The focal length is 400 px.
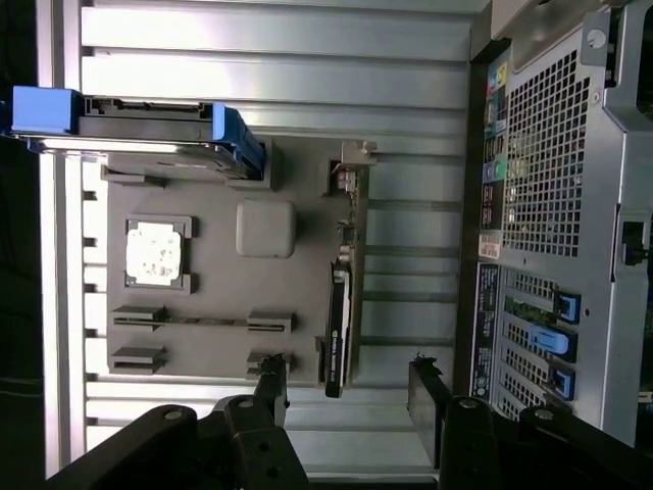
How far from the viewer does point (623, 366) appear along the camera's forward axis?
0.183 metres

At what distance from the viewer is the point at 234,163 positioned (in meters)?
0.234

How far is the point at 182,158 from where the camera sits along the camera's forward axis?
0.205m

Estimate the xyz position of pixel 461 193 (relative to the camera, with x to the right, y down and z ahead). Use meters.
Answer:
(0.116, -0.048, 0.343)

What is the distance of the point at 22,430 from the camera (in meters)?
1.245

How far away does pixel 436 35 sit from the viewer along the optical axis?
1.092 ft

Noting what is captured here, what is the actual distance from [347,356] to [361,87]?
0.720ft

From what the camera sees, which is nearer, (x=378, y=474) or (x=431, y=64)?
(x=431, y=64)

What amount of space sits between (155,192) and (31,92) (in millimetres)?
157

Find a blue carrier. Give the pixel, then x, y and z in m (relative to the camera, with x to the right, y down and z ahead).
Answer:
[143, 123], at (-0.085, -0.059, 0.186)

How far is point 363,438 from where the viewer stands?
1.181 feet

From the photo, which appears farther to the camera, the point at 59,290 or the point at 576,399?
the point at 59,290

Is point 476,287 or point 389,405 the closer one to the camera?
point 476,287

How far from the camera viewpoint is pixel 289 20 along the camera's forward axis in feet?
1.087

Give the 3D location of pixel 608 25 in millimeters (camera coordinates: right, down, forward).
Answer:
(134, -106, 188)

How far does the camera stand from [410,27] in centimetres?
33.2

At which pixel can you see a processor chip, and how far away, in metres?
[155,250], 0.322 metres

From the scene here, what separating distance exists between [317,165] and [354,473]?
0.276 metres

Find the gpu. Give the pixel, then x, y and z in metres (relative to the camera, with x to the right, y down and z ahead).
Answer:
[335,333], at (0.007, 0.056, 0.270)

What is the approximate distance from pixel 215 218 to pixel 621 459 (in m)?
0.306
